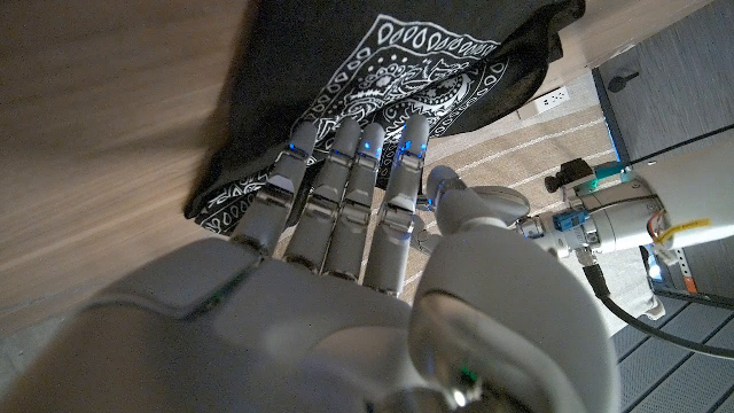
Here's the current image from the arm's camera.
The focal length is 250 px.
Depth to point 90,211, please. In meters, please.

0.149 m.

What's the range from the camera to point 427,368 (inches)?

2.1 in.

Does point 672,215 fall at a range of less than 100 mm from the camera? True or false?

False.

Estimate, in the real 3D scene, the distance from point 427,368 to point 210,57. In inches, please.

4.2 in.

